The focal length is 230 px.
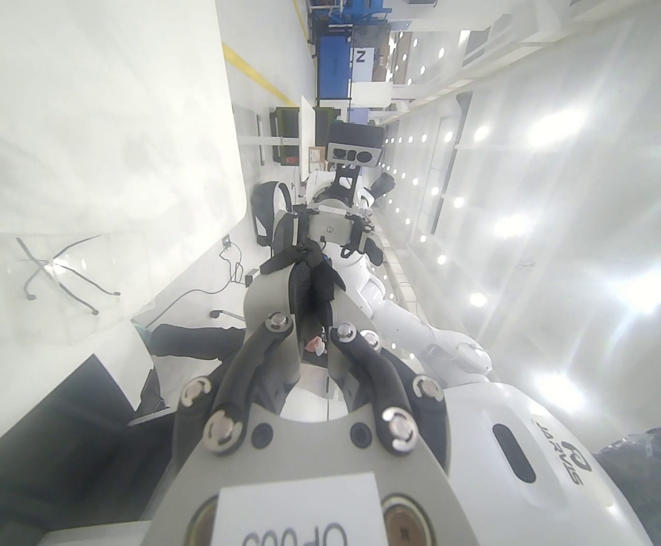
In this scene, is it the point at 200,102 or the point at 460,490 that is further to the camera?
the point at 200,102

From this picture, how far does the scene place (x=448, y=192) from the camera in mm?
5215

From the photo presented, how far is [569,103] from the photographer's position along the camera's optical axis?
3294 millimetres

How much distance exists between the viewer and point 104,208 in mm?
256

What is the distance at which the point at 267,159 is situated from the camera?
9.004 ft

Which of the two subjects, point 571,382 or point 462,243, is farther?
point 462,243

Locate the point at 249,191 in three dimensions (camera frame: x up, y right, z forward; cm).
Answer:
(79.3, -68.6, 229.5)

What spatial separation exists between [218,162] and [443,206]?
5905 mm

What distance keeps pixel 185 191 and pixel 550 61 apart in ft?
18.93

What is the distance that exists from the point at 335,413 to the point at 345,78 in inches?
242.78

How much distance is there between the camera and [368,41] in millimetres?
4594

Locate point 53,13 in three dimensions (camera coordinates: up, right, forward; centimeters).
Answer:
(22.7, -23.3, 20.3)

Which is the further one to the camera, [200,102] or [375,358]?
[200,102]

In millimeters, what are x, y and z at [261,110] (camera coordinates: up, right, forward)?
(1711, -601, 2456)

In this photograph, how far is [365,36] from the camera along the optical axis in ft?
14.94

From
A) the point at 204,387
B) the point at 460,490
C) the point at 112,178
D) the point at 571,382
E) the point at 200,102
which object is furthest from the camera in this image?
the point at 571,382

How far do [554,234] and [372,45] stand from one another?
484.4cm

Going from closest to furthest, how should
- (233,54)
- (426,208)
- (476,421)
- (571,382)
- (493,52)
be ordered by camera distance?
(476,421) < (233,54) < (571,382) < (493,52) < (426,208)

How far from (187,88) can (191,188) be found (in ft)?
0.52

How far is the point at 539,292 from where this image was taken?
3.57 metres

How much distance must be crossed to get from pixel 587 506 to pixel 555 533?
0.06 m

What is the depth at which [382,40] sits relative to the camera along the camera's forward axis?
4.67m

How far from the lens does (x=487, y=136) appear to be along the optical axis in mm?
4419
